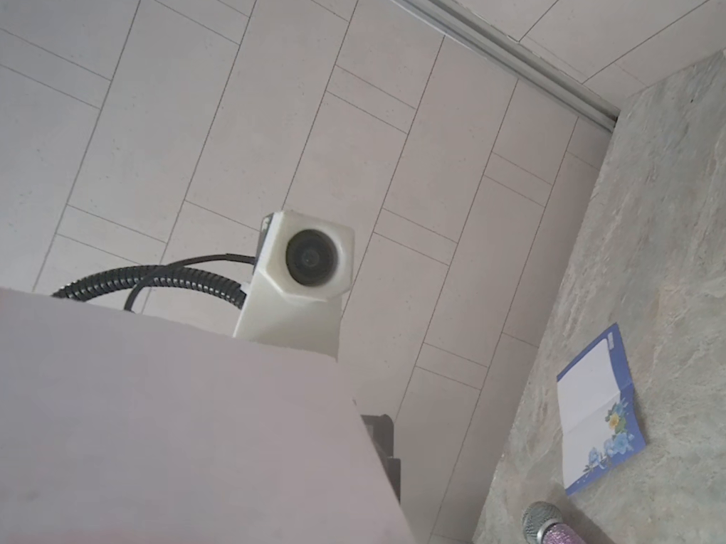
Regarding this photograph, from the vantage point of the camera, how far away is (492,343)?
2.485 feet

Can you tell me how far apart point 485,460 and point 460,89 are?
560 millimetres

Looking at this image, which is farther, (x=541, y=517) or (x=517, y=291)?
(x=517, y=291)

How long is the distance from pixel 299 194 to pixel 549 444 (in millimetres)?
481

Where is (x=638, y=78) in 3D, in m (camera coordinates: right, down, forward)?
(0.408, -0.268, 0.656)

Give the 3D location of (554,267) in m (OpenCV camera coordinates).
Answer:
(0.326, -0.007, 0.765)

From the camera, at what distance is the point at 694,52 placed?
0.556 meters

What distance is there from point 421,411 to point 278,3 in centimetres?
58.2

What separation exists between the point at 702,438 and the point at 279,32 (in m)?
0.696

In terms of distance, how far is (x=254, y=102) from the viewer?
715 mm

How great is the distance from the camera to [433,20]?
0.725 m

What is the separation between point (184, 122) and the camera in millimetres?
709

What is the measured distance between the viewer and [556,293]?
767 millimetres

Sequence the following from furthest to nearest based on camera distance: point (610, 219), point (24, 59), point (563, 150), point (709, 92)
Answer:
point (563, 150)
point (24, 59)
point (610, 219)
point (709, 92)

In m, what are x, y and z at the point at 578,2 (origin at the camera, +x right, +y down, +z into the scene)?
(0.277, -0.321, 0.587)

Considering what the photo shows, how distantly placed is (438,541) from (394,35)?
0.738m

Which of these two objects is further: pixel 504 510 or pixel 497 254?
pixel 497 254

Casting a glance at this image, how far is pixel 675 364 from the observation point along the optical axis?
1.439 ft

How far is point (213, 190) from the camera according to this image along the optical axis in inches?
28.14

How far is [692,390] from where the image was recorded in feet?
1.331

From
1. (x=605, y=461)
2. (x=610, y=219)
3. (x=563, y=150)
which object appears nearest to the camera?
(x=605, y=461)

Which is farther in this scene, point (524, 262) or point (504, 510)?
point (524, 262)

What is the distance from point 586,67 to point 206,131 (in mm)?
552
